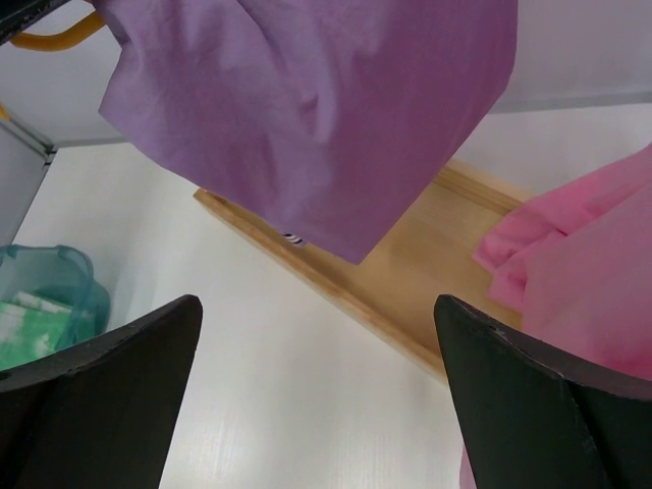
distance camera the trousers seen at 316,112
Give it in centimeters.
22.5
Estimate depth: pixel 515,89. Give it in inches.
23.1
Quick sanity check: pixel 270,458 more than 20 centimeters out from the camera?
Yes.
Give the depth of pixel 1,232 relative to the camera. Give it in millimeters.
785
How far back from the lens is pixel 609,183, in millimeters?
400
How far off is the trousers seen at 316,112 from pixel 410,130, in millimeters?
77
